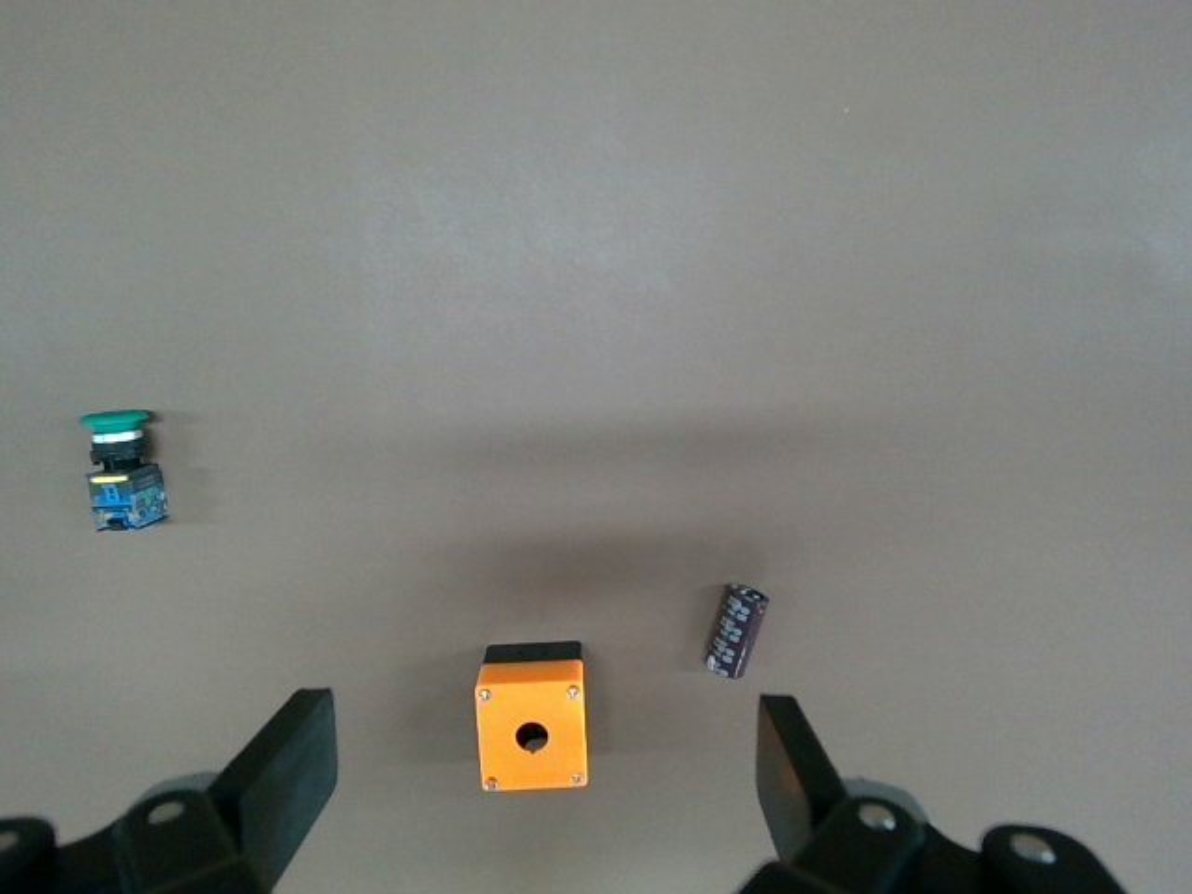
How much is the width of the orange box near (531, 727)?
2.8 inches
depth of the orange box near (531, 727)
19.6 inches
